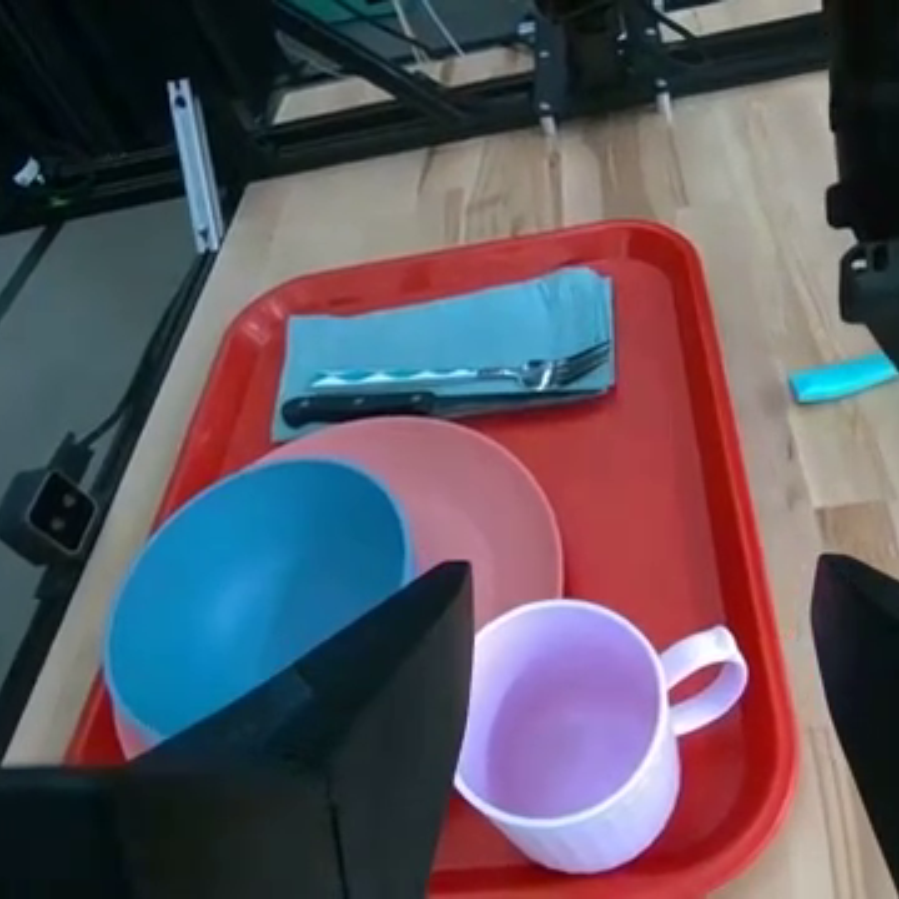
The fork located at (540, 373) has a depth from the camera of 52.2 cm.
With respect to the fingers, the fork located at (540, 373) is located on the left.
The left/right gap between the gripper fingers and the pink plate located at (468, 495) measures 6.7 cm left.
The approach depth from the fingertips to the pink plate located at (468, 495) is about 33.2 cm.
